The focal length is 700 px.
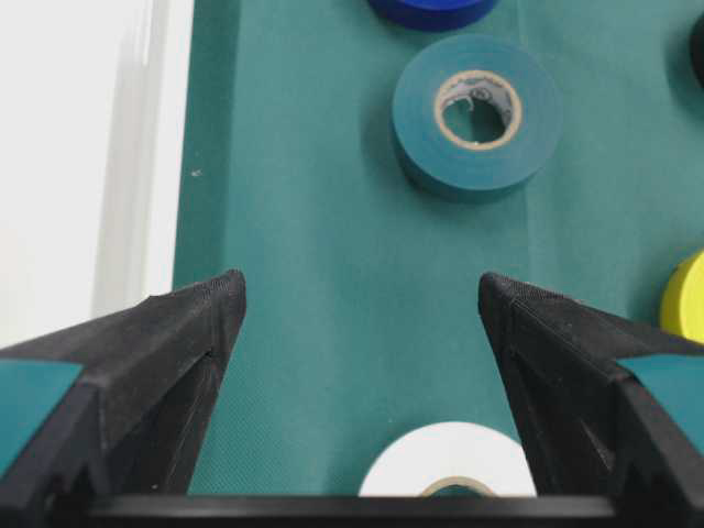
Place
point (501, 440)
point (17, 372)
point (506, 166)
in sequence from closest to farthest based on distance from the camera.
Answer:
point (17, 372) → point (501, 440) → point (506, 166)

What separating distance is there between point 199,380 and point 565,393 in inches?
2.80

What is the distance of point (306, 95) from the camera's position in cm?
31.5

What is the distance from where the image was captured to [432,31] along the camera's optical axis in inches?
12.75

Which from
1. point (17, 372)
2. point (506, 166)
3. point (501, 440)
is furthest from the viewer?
point (506, 166)

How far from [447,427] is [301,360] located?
0.06m

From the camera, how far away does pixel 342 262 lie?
29.6 centimetres

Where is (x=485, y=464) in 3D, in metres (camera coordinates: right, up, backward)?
(0.054, -0.076, -0.258)

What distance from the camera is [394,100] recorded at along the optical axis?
0.30m

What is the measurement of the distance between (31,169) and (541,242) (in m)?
0.22

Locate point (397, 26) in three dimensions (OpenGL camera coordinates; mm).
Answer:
(27, 108, -325)

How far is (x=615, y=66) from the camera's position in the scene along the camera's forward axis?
0.32 meters

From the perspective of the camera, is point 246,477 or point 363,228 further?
point 363,228

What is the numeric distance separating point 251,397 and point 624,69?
0.735ft

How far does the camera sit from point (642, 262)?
30.0 cm

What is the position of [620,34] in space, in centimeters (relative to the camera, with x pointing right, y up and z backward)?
(13.2, 10.5, -32.7)

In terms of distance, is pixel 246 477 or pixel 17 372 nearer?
pixel 17 372

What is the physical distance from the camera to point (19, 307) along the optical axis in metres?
0.28

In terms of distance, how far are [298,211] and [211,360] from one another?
16.1 centimetres

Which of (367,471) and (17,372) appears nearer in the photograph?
(17,372)

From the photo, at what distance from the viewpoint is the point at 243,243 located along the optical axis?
0.972ft

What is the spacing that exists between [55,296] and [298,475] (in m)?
0.12

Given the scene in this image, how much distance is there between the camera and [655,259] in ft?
0.99
